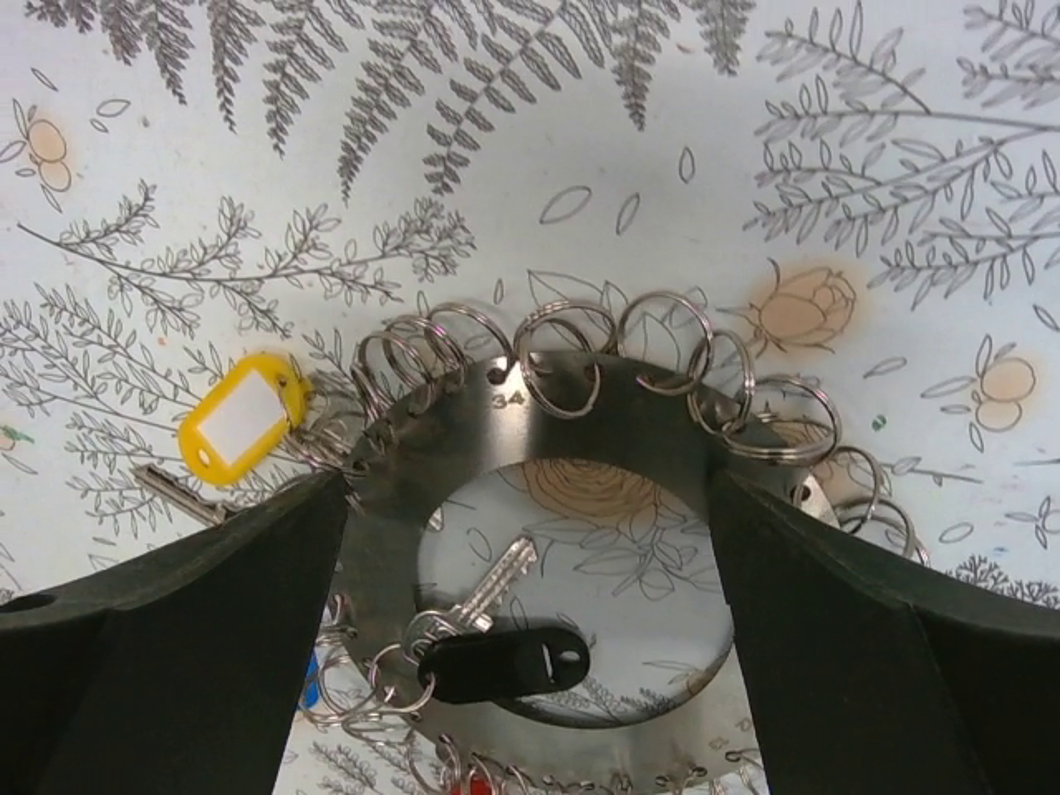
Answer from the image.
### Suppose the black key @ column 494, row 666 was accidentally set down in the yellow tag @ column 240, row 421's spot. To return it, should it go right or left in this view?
right

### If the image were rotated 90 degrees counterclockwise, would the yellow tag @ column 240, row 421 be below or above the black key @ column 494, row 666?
below

